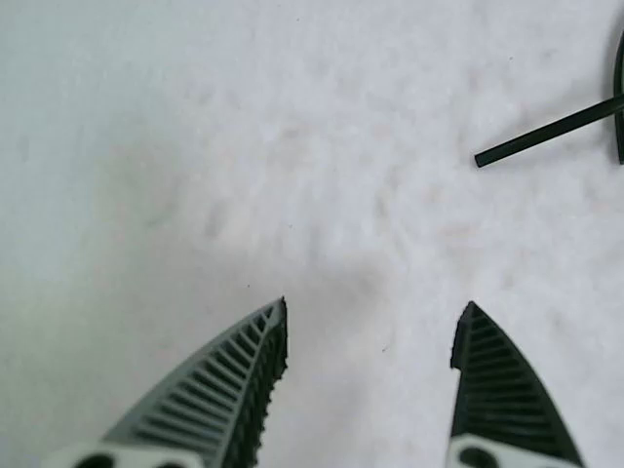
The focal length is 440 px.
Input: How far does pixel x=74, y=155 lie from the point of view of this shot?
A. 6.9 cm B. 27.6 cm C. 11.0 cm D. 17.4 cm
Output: D
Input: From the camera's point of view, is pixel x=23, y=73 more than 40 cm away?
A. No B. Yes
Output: A
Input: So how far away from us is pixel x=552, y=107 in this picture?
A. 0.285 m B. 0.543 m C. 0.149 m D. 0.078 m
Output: C
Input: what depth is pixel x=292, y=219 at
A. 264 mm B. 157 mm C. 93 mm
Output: B
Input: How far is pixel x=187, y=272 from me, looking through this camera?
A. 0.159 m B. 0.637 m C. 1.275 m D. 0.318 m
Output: A
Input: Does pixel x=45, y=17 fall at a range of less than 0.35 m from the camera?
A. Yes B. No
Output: A
